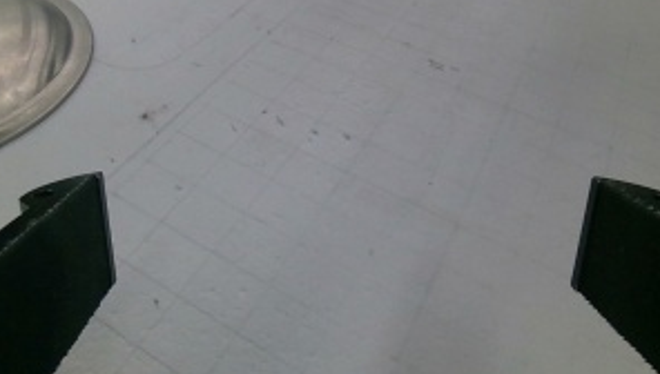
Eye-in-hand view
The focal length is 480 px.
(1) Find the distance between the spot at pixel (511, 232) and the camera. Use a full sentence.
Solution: The camera sees the spot at pixel (511, 232) at a depth of 19.2 cm.
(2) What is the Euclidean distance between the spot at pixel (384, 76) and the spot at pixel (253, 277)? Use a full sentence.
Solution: Measured in 3D, the distance from the spot at pixel (384, 76) to the spot at pixel (253, 277) is 13.1 cm.
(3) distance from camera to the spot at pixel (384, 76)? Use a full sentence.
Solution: The depth of the spot at pixel (384, 76) is 24.7 cm.
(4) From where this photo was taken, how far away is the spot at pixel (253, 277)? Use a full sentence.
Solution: The range from the camera to the spot at pixel (253, 277) is 16.5 cm.
